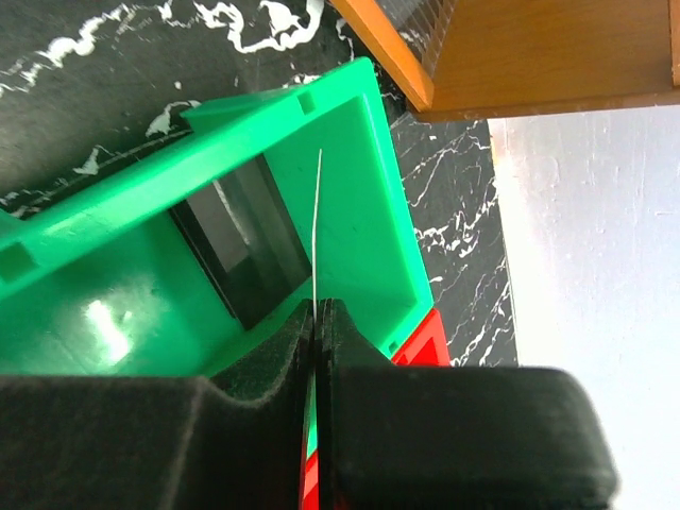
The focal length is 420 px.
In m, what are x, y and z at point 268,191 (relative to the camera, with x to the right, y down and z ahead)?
(-0.037, -0.035, 0.216)

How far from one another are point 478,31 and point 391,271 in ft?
0.59

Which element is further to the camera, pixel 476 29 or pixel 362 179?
pixel 476 29

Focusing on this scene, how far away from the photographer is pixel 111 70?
16.0 centimetres

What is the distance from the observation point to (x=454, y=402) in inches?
1.27

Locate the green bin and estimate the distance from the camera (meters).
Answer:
[367, 239], 0.193 meters

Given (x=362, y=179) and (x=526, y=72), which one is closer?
(x=362, y=179)

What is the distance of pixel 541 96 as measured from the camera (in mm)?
220

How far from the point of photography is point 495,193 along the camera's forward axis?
410 mm

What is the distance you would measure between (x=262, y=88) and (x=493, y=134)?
0.851ft

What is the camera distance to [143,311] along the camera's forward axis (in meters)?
0.18

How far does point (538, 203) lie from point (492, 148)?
0.08m

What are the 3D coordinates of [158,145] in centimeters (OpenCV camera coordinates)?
(-7.7, -4.8, 17.7)

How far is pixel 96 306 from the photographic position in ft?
0.55

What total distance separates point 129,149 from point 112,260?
0.05 m

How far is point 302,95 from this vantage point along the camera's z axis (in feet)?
0.42

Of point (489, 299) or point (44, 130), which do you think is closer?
point (44, 130)

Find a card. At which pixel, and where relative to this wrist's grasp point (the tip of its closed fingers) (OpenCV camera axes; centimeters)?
[315, 227], offset (-0.5, -3.3, 6.4)

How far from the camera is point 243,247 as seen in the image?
210 mm
